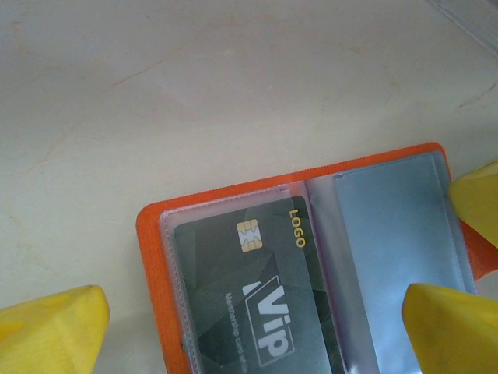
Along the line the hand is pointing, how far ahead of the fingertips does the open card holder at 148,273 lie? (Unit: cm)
about 1.4 cm
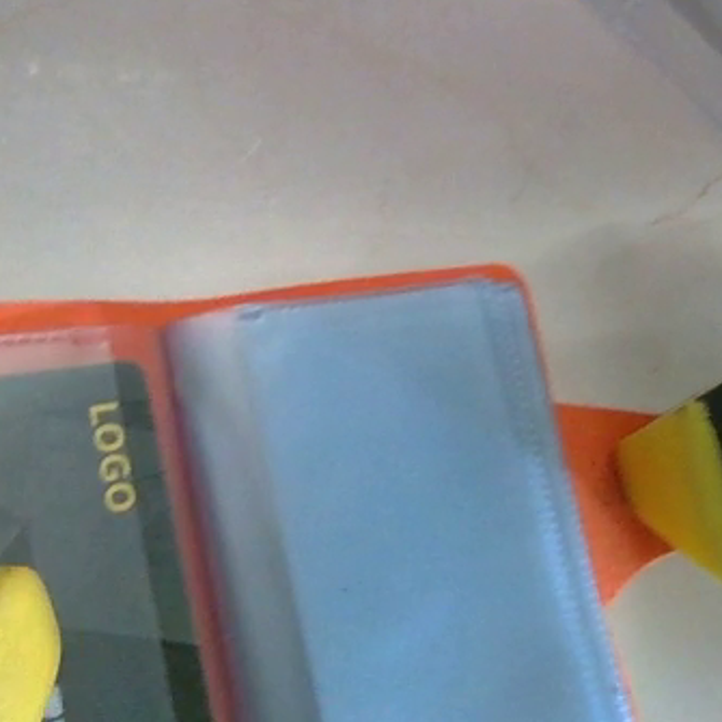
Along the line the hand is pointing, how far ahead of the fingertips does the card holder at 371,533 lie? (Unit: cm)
about 3.8 cm
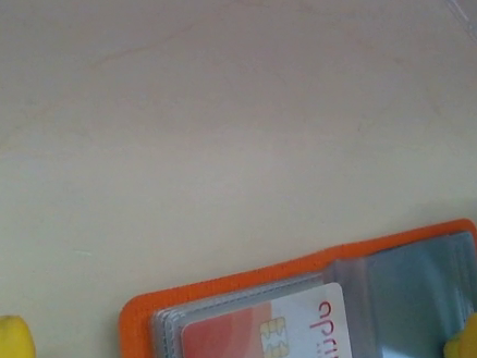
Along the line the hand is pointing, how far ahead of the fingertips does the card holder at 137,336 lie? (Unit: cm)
about 2.1 cm
